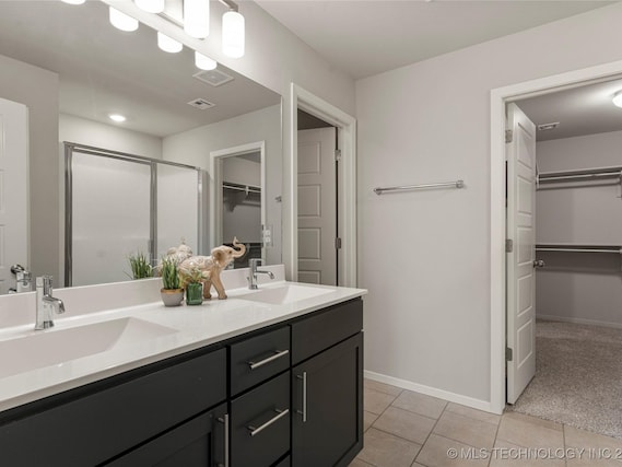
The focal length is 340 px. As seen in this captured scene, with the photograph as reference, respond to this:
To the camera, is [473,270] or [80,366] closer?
[80,366]

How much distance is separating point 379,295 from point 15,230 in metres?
2.29

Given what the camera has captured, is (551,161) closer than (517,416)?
No

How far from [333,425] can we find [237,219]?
111 cm

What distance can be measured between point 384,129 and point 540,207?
312 cm

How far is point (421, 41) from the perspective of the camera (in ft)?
7.44

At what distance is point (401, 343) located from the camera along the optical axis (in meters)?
2.63

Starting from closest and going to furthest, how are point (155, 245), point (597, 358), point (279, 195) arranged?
1. point (155, 245)
2. point (279, 195)
3. point (597, 358)

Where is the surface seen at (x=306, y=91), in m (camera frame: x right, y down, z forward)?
(-0.03, -0.94, 2.26)

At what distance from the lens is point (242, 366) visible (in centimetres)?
102

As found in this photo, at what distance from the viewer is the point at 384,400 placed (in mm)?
2400

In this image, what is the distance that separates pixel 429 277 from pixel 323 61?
1.72m

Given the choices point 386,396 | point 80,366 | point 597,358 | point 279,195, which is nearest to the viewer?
point 80,366

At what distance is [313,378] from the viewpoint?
1.34 meters

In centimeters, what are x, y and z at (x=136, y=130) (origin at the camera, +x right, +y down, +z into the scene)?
(-72, -42, 138)

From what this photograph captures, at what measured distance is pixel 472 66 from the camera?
7.69 feet

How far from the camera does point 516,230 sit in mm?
2296

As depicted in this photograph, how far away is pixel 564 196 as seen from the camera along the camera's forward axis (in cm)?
445

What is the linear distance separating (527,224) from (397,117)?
122cm

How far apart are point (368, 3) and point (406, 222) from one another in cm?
143

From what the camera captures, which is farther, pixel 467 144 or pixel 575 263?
pixel 575 263

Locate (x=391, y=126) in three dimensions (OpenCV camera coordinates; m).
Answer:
(0.62, -0.82, 2.66)

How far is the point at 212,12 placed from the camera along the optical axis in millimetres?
1649
